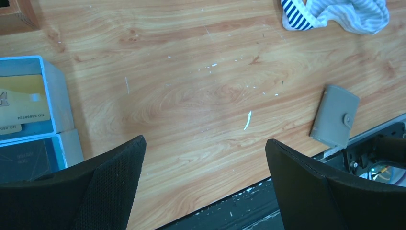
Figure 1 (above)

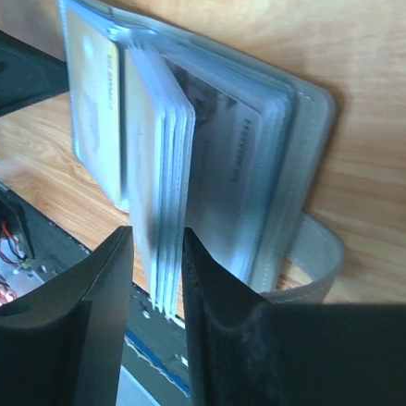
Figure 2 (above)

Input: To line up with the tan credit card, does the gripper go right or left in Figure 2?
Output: left
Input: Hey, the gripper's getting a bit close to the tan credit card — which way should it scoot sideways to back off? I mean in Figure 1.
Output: right
